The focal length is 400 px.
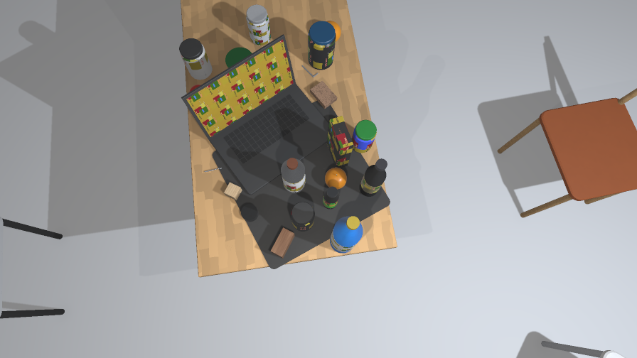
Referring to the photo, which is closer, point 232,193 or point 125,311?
point 232,193

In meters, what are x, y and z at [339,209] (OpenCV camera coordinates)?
(0.065, 0.094, 1.246)

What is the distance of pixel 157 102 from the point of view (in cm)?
232.3

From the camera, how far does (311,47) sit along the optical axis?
50.58 inches

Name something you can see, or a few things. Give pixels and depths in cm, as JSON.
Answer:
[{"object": "cap", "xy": [249, 212], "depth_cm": 121.0}, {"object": "jar", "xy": [321, 45], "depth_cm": 125.3}, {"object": "bottle", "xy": [330, 197], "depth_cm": 114.0}]

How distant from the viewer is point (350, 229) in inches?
37.26

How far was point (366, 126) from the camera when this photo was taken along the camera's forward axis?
47.35 inches

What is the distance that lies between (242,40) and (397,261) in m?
1.337

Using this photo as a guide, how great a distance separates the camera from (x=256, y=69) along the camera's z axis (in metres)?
1.194

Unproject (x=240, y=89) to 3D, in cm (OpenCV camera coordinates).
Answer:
(-23.6, -27.0, 121.3)

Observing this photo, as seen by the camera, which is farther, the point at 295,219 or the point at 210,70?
the point at 210,70

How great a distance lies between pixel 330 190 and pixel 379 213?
209mm

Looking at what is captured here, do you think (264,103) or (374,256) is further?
(374,256)

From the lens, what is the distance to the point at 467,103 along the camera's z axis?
2.378 meters

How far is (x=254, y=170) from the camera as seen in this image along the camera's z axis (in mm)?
1262

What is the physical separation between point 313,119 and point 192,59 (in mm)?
424

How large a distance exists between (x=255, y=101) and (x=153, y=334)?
135.8 centimetres

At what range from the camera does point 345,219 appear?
3.330ft
